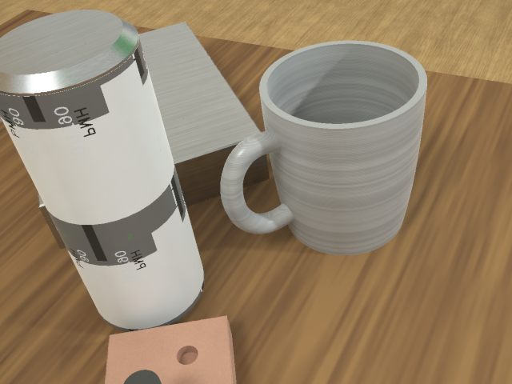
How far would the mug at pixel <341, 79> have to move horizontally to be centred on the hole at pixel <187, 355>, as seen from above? 117mm
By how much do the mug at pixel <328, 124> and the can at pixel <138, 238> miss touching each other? 16mm
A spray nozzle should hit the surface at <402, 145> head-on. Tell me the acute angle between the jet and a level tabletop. 1°
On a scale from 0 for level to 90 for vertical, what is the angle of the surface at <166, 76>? 0°
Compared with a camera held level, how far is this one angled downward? 41°
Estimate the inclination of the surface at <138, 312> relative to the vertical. 0°
